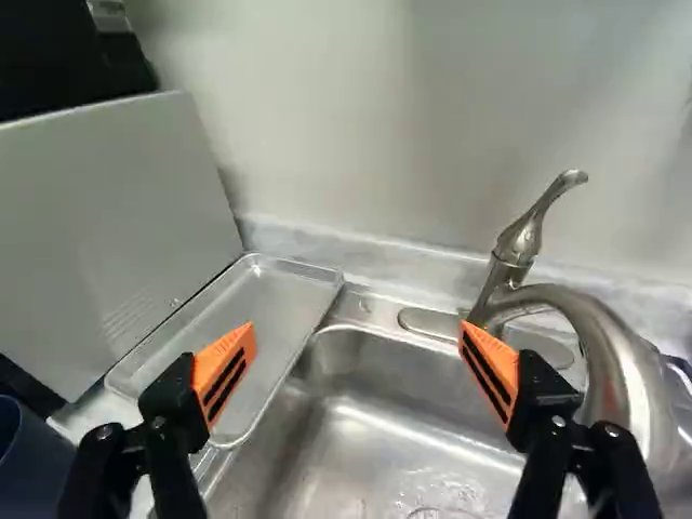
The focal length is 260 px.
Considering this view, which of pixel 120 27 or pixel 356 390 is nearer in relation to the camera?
pixel 120 27

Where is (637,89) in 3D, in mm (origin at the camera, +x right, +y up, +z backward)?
(311, 199, -268)

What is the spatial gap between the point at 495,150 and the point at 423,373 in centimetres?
35.3

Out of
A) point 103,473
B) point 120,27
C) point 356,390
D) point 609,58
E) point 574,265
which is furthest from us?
point 356,390

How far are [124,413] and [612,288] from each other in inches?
27.96

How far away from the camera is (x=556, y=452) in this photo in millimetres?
91

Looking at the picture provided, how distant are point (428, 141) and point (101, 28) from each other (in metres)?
0.420

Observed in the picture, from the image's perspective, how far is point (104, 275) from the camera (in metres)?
0.307

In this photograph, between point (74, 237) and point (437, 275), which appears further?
point (437, 275)

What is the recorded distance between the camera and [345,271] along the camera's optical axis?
52.9cm

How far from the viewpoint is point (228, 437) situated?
28.8cm

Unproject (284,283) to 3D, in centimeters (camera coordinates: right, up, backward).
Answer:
(-14.0, -2.8, -50.9)

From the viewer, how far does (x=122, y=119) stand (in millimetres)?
292

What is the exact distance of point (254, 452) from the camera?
0.318 metres

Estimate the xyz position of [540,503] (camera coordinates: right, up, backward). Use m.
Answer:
(0.057, -0.072, -0.076)

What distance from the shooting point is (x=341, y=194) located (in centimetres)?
46.7

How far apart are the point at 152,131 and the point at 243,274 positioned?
27.9cm

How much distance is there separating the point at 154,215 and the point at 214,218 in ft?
0.356

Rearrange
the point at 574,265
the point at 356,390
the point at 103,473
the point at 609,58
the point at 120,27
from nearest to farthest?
the point at 103,473
the point at 609,58
the point at 120,27
the point at 574,265
the point at 356,390

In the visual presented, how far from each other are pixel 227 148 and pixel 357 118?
26.8 cm

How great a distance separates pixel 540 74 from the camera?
290 mm

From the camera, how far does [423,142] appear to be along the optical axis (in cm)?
37.3

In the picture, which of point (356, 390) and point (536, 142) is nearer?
point (536, 142)
